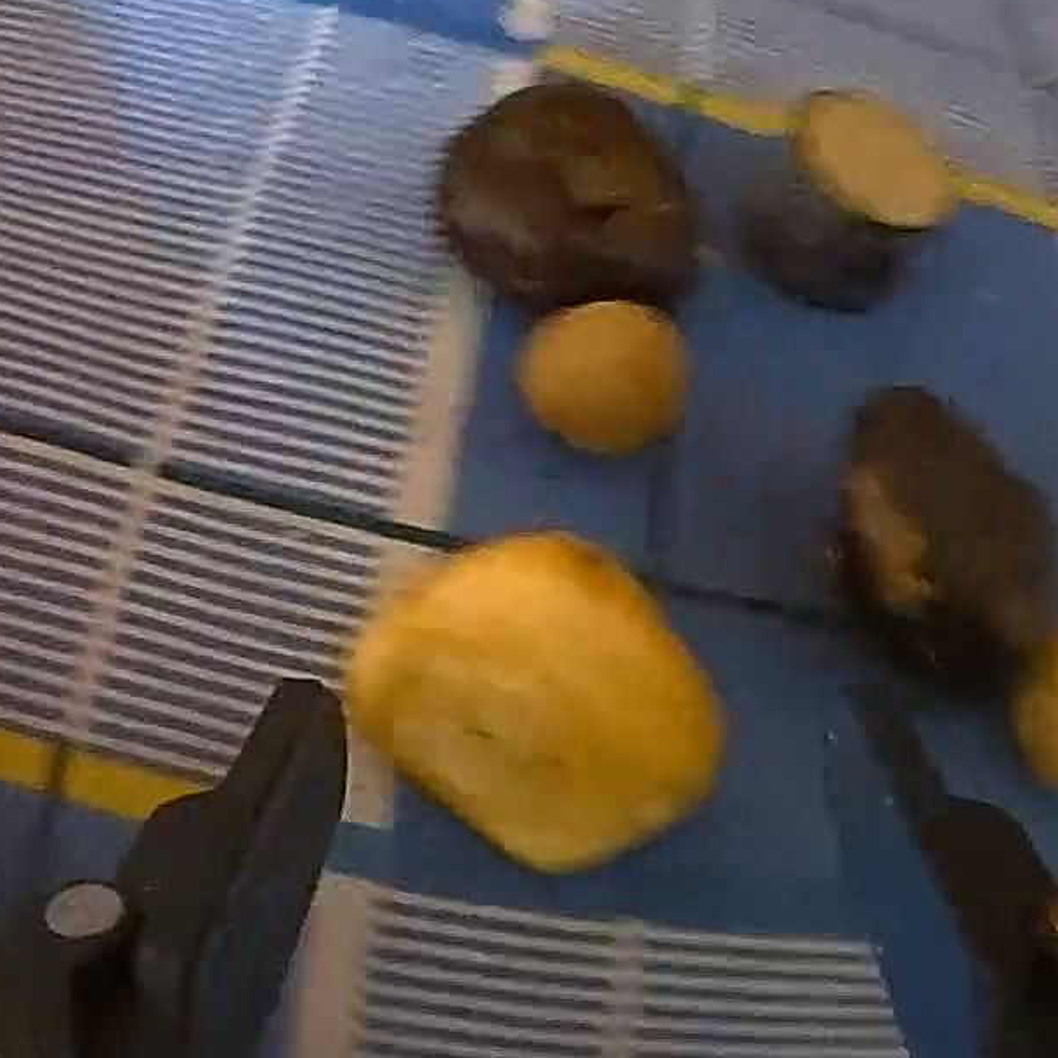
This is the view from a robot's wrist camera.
How wide is the yellow fruit where the fingers would close on it? (in centimetres) Leave out the unit.
Answer: 4.5
What depth does the camera see the yellow fruit at? (in centimetres) Leave out the unit.
Answer: 12.2
For this image, determine the depth of the blue checked cloth. (in centimetres) Leave out the unit.
Answer: 16.3
